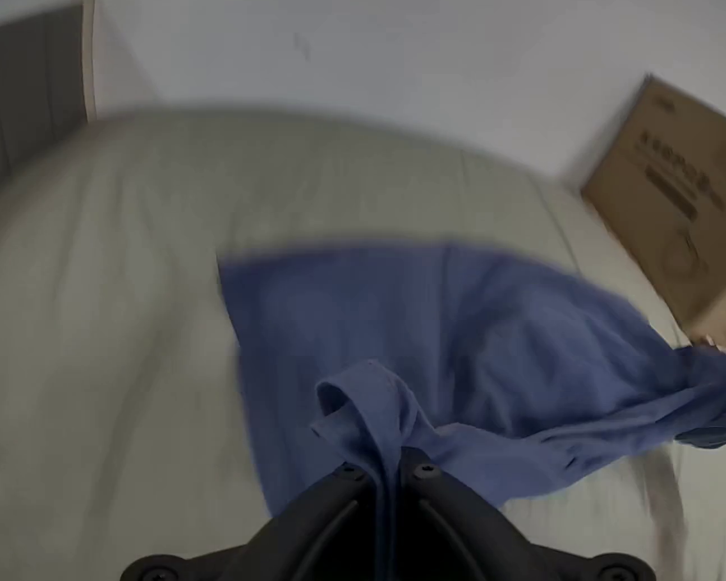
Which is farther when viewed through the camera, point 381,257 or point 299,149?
point 299,149

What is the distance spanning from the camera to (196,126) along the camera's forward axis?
20.11 inches

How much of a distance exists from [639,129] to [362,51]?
2.654 feet

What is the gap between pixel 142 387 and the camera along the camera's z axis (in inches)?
7.21

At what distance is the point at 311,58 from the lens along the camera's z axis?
63.1cm

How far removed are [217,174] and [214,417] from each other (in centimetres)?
33.3

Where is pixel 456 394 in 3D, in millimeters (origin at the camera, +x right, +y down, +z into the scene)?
(71, 79, 228)

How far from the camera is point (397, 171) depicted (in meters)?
0.499

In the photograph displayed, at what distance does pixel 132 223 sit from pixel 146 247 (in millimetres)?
56

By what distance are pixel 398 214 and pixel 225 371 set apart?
11.19 inches

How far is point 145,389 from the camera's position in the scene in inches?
7.18

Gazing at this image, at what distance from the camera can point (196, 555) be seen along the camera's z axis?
0.395ft

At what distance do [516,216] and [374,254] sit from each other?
32.3 cm

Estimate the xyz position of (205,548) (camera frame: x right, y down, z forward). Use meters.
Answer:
(-0.093, 0.140, 0.125)

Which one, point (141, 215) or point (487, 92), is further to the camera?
point (487, 92)

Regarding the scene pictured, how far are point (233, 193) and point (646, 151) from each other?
1023mm

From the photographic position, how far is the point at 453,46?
609 millimetres

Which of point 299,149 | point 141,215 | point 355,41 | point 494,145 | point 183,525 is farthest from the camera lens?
point 494,145

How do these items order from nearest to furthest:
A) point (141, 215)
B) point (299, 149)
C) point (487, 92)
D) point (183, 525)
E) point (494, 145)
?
1. point (183, 525)
2. point (141, 215)
3. point (299, 149)
4. point (487, 92)
5. point (494, 145)

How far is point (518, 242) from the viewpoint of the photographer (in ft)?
1.423

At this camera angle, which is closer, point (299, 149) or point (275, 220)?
point (275, 220)

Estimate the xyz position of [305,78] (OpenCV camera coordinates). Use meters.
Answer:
(-0.147, -0.519, 0.668)

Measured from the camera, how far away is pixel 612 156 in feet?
2.435
